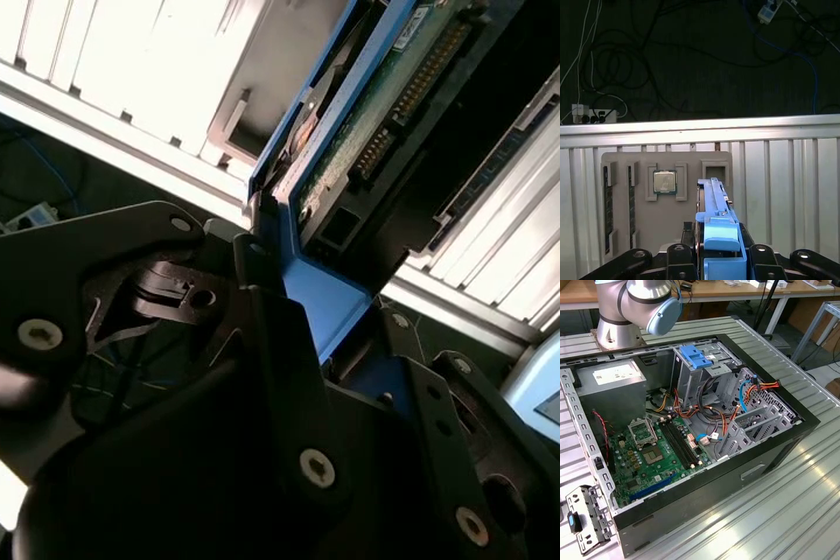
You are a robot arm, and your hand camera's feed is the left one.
distance from camera to the spot at (x=258, y=46): 31.5 cm
the spot at (x=14, y=101) range from camera: 33.2 cm
the spot at (x=388, y=112) depth from viewpoint: 11.5 cm
farther of the spot at (x=34, y=94) and the spot at (x=444, y=31): The spot at (x=34, y=94)
